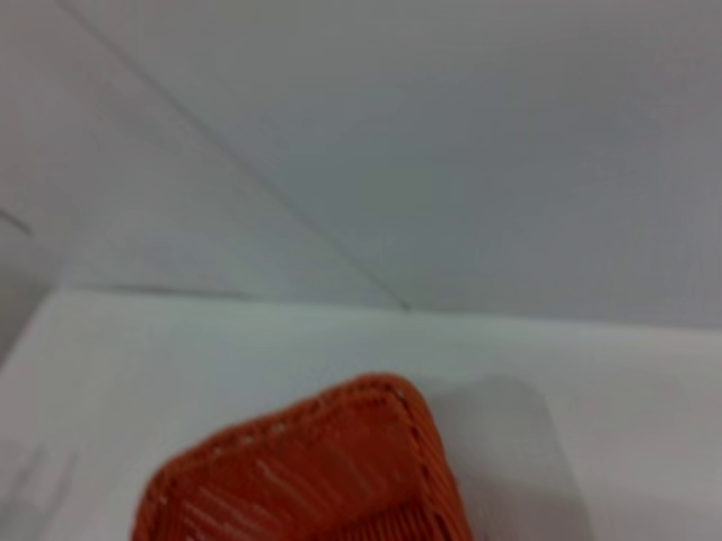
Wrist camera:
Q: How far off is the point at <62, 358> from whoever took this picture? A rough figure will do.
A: 74 centimeters
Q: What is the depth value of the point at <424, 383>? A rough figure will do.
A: 48 centimeters
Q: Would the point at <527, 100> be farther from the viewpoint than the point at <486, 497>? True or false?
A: false
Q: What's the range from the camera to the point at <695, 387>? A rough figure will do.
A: 39 centimeters
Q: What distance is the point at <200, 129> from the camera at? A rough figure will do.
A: 37 centimeters
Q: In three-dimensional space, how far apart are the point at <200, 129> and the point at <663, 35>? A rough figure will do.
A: 24 centimeters
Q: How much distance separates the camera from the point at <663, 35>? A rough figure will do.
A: 22 centimeters
